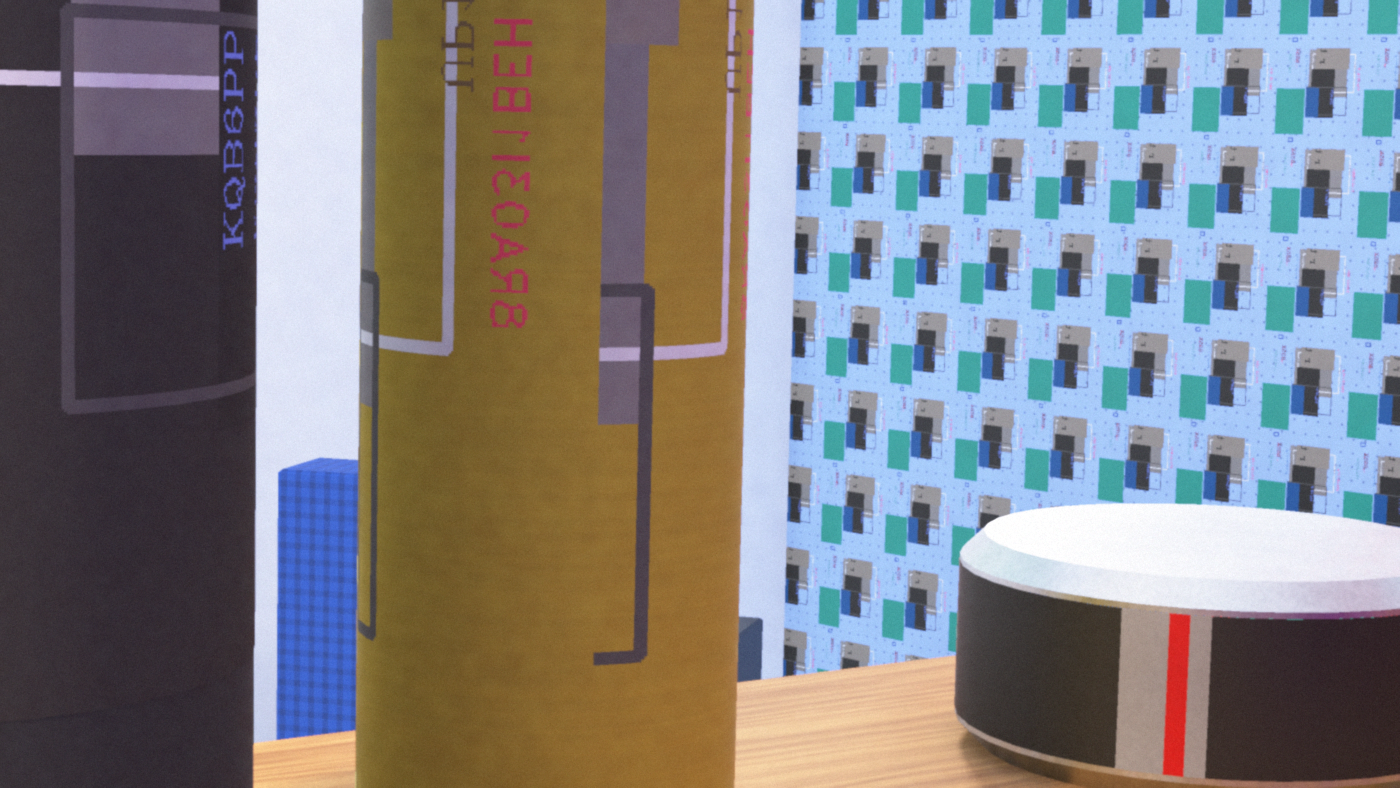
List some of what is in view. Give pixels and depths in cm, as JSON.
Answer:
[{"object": "can", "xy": [1183, 647], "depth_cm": 39.6}]

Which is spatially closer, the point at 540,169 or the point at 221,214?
the point at 221,214

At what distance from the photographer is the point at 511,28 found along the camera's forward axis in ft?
1.087

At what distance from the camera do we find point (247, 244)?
29.5cm

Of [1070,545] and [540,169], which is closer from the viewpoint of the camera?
[540,169]

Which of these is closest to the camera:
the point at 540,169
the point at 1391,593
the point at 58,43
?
the point at 58,43

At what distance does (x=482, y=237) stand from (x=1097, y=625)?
0.408ft

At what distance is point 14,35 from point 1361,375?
4.016 metres

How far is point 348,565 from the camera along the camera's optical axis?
3.135 m

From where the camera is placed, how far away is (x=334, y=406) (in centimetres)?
421.2

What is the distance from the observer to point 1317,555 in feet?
1.384

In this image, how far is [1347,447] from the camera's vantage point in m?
4.148

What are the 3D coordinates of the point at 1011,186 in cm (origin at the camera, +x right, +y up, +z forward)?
(54.5, 36.3, 458.4)

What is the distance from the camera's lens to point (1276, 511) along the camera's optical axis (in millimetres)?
468

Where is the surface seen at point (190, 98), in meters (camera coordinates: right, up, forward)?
(-0.054, 0.032, 0.279)

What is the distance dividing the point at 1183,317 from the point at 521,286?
161.45 inches

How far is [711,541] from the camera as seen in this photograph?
35.0 centimetres

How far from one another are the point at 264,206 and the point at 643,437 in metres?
3.809
